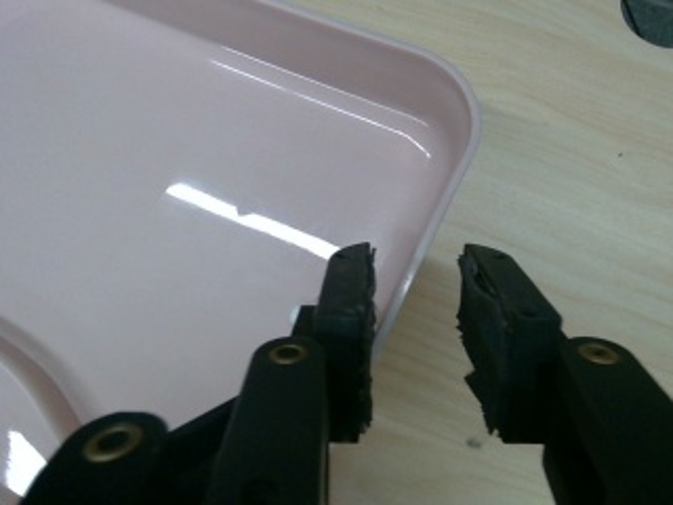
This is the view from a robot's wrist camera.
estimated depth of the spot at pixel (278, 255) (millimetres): 218
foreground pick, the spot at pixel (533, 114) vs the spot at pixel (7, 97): spot at pixel (533, 114)
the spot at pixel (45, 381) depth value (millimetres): 229
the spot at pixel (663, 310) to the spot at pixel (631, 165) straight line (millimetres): 69
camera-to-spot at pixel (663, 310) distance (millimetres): 188
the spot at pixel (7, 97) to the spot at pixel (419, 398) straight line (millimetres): 270
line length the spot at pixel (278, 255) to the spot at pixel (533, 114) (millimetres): 142
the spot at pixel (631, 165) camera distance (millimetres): 203
